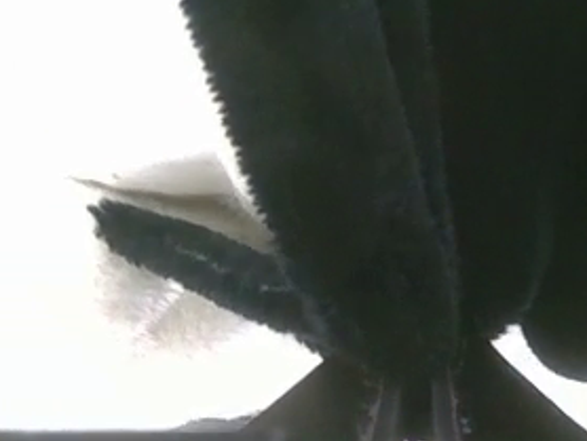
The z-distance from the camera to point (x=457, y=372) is 9.7 cm.
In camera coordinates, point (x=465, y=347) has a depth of 10.5 cm.
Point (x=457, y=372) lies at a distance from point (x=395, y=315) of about 1.6 cm.
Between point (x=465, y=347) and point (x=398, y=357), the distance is 0.9 cm.
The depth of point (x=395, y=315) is 11.2 cm.
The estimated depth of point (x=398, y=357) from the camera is 10.9 cm.
